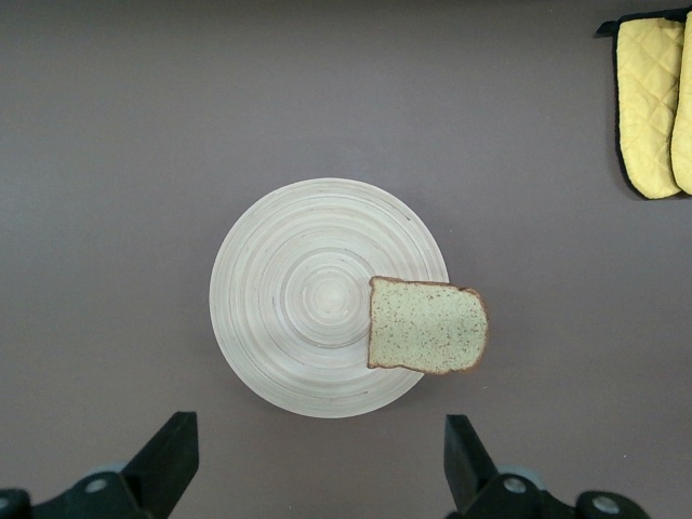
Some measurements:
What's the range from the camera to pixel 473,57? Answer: 533 mm
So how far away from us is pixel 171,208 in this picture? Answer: 551 mm
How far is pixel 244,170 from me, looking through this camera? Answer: 548 mm
